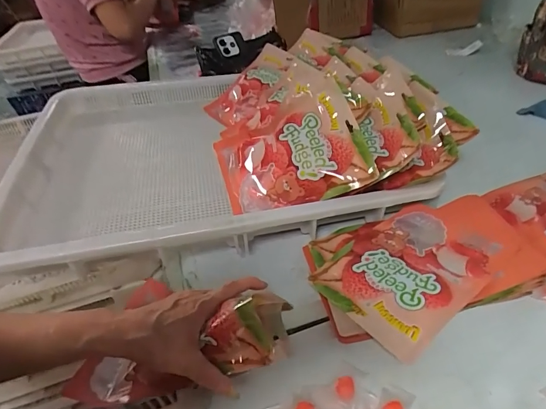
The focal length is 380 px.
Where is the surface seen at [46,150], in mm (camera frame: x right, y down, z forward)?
(-399, -95, 701)

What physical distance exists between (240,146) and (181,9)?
3.881ft

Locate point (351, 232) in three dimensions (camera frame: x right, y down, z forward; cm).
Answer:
(10.9, 3.9, 51.0)

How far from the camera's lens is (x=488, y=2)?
1.17m

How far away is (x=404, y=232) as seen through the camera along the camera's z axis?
0.50 metres

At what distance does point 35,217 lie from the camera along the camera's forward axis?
1.798 feet

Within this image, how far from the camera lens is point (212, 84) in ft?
2.71

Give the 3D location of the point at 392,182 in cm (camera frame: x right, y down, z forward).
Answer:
(16.9, -3.1, 51.4)

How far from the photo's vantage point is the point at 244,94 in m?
0.75

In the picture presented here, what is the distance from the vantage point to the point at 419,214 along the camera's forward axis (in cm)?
53.1

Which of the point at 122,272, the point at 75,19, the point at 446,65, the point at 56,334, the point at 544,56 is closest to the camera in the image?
the point at 56,334

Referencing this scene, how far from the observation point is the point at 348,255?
0.47 meters

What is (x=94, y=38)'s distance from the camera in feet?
4.03

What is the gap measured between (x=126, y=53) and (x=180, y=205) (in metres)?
0.91

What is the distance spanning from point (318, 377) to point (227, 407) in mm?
98

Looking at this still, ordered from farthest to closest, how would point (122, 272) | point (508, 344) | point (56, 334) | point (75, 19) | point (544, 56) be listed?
point (75, 19)
point (544, 56)
point (122, 272)
point (508, 344)
point (56, 334)

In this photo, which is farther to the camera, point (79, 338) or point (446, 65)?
point (446, 65)

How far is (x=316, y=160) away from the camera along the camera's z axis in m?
0.50

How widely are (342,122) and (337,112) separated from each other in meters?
0.02

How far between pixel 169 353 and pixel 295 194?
255mm

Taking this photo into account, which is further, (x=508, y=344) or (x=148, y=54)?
(x=148, y=54)

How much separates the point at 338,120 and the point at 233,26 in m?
0.85

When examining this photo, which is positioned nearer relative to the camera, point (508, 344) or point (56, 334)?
point (56, 334)
